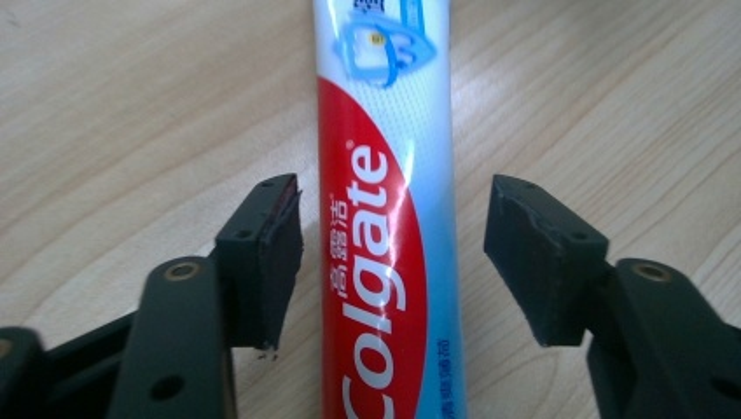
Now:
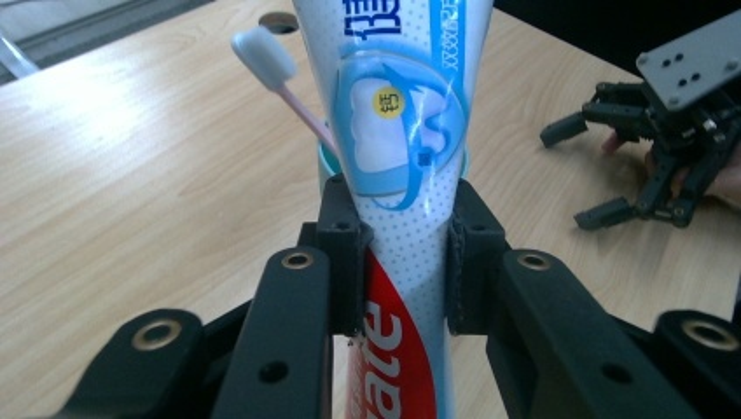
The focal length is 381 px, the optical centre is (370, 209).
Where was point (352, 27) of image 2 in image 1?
moved
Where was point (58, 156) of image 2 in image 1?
out of view
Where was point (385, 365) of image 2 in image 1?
moved
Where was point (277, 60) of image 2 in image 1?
out of view
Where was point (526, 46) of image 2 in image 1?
out of view
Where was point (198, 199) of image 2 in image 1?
out of view
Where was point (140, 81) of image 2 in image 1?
out of view
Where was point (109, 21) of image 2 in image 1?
out of view
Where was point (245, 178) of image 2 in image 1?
out of view
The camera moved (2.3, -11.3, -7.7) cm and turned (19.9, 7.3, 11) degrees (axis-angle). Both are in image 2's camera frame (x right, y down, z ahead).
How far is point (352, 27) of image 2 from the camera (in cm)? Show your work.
Same point in image 1: it moved, so can't triangulate
Depth by eye: about 7.3 cm
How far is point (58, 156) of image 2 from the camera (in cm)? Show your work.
Same point in image 1: out of view, so can't triangulate
Depth by eye: about 30.4 cm
